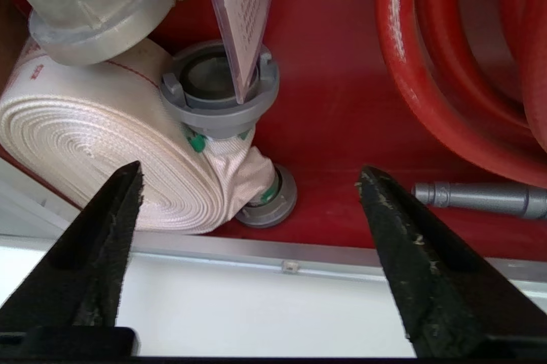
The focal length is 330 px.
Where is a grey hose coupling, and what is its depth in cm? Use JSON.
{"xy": [510, 198], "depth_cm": 37.2}
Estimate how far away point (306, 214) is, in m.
0.493
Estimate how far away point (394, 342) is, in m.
0.389
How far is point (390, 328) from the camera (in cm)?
39.5
